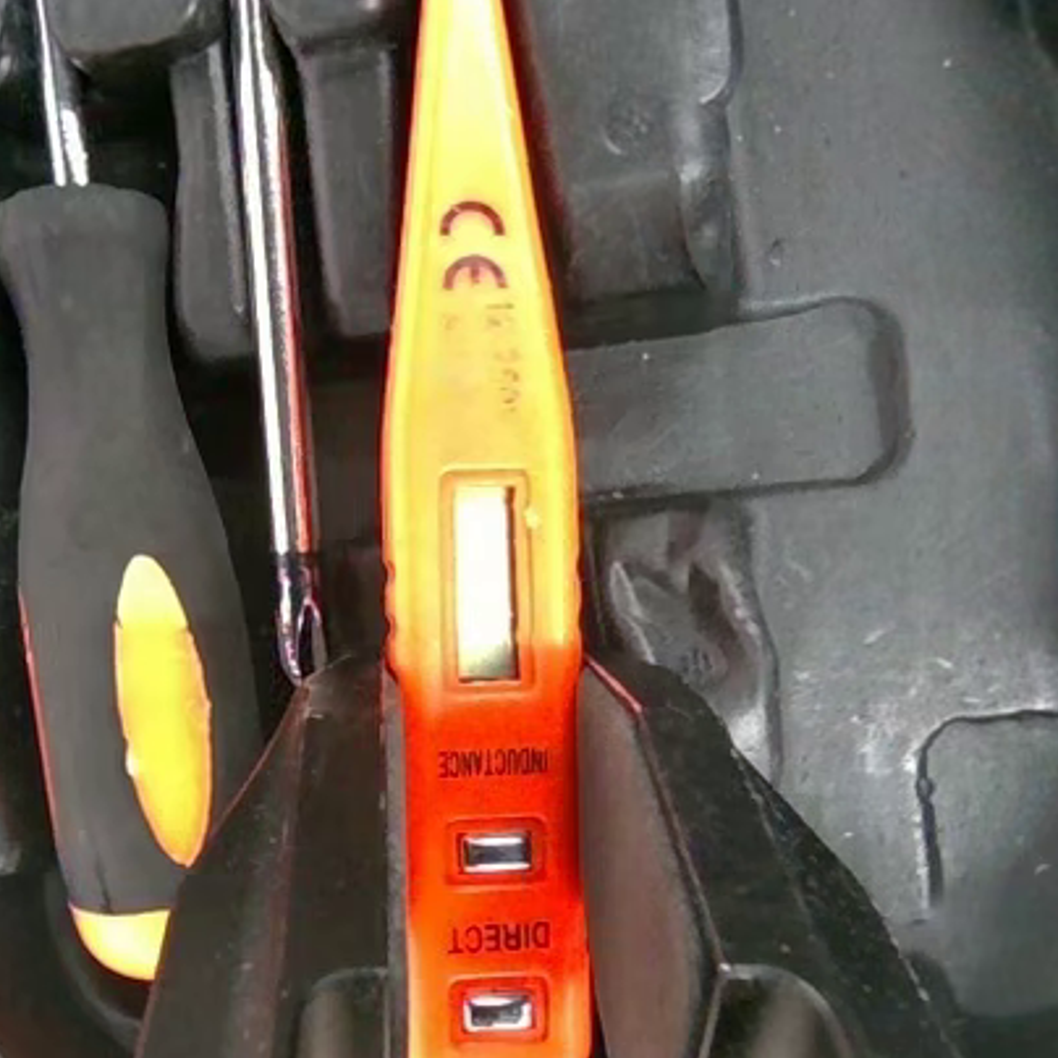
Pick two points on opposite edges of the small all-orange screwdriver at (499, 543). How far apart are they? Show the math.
Actual size ≈ 1.8 cm
Endpoints: (384, 546), (581, 541)
Apparent size = sqrt((581 - 384)^2 + (546 - 541)^2) = 197 px
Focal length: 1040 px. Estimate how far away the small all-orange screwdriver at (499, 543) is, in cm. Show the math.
Depth = focal length * actual size / apparent size = 1040 * 1.8 / 197 = 9.5 cm
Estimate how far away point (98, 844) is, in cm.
10.7
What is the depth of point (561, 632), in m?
0.092
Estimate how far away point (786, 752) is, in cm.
11.2
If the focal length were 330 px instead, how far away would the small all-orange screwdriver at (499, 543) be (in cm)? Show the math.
Depth = focal length * actual size / apparent size = 330 * 1.8 / 197 = 3.0 cm
